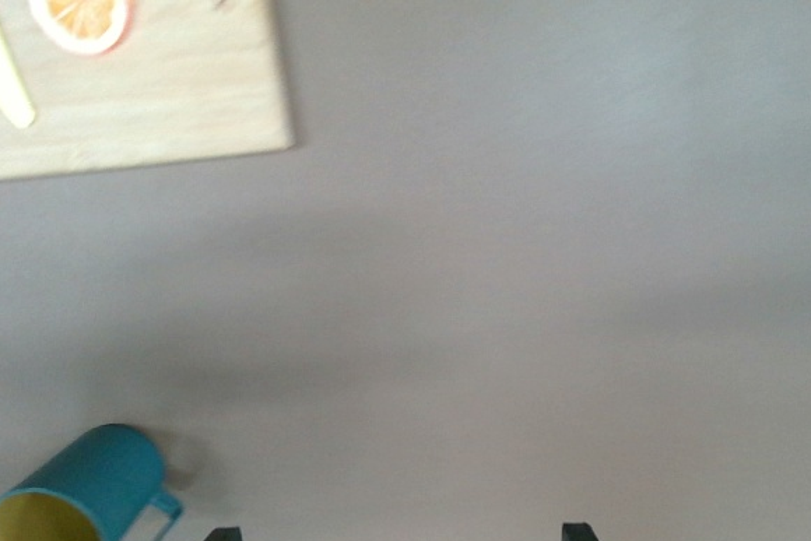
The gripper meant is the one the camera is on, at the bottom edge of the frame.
distance from fingertips to the teal cup, in centimeters? Use a full sentence.
Answer: Distance from the claw tips to the teal cup is estimated at 37.4 centimetres.
